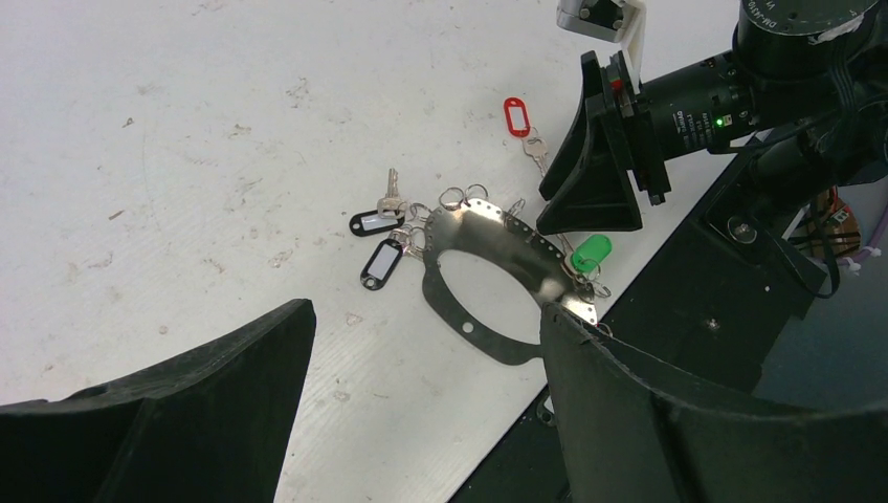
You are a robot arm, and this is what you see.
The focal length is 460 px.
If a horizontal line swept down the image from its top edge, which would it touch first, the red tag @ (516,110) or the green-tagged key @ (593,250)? the red tag
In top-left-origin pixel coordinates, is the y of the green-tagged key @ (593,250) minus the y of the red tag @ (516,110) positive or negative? positive
